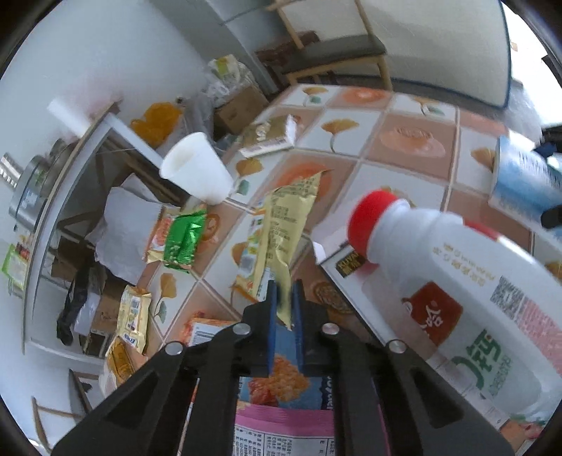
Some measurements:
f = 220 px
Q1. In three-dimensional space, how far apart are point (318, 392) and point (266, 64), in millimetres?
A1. Approximately 1518 millimetres.

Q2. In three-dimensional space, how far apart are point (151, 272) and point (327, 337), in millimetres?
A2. Approximately 307 millimetres.

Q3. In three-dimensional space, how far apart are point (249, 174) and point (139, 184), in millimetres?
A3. Approximately 1098 millimetres.

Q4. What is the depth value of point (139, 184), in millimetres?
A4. Somewhere near 1026 millimetres.

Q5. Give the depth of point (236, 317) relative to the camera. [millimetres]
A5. It's roughly 189 millimetres from the lens.

